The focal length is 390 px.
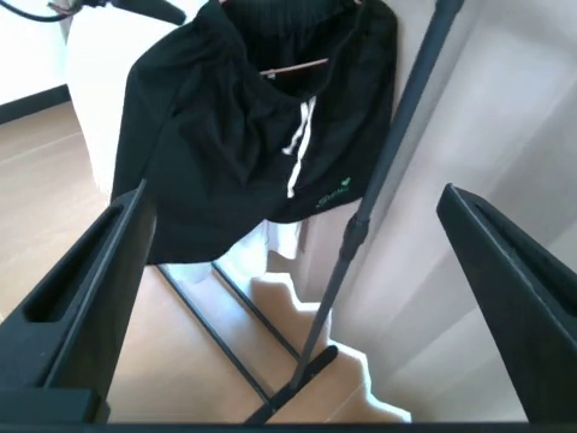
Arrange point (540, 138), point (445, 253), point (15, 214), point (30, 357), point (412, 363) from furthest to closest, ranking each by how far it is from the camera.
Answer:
point (15, 214)
point (412, 363)
point (445, 253)
point (540, 138)
point (30, 357)

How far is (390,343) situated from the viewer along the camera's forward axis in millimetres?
1103

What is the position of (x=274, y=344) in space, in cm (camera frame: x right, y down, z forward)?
(-4.8, 42.9, 129.5)

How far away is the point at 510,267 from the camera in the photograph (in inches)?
4.36

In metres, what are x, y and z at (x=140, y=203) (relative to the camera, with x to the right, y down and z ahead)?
(-0.053, -0.005, 0.136)

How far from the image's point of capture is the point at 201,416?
1124 mm

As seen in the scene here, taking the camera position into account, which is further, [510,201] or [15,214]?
[15,214]

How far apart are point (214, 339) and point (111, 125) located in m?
0.817

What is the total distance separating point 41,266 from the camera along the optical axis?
1340mm

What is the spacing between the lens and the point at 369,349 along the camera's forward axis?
1.219m

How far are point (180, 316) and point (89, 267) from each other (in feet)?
4.216

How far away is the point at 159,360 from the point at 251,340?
0.303m

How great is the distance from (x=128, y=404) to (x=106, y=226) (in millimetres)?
1222

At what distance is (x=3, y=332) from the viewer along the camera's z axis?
8.3 cm

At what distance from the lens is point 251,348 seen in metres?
1.277

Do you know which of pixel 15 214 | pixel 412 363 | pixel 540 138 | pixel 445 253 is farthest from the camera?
pixel 15 214

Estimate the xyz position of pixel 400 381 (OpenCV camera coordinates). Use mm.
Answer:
(330, 488, 1156)

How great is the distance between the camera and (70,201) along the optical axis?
1534 millimetres

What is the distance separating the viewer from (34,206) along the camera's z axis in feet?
4.906

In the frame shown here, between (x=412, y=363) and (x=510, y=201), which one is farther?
(x=412, y=363)

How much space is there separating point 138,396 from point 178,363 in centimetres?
14.5

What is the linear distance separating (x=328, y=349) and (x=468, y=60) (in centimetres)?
101.2

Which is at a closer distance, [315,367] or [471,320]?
[471,320]
